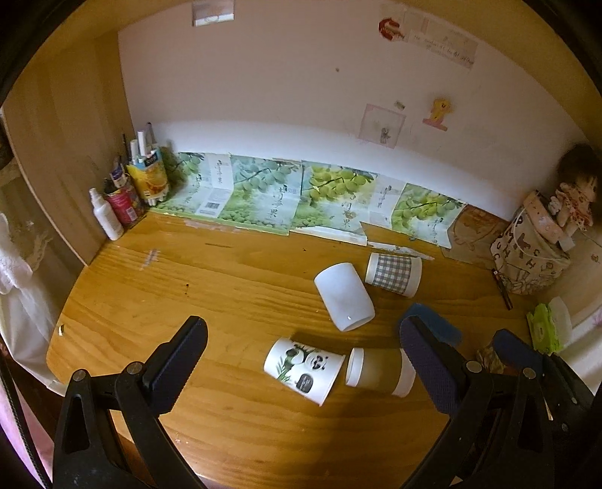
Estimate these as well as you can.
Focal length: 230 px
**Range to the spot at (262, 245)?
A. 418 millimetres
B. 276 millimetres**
A

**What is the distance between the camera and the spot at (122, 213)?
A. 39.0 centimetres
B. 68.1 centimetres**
A

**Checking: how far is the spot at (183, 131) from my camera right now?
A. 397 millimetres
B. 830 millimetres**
A

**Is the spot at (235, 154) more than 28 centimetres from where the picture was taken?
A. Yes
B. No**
A

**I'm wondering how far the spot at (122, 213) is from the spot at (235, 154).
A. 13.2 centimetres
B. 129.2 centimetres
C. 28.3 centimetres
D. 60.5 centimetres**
C

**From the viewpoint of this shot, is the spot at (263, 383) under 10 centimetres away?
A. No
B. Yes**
A

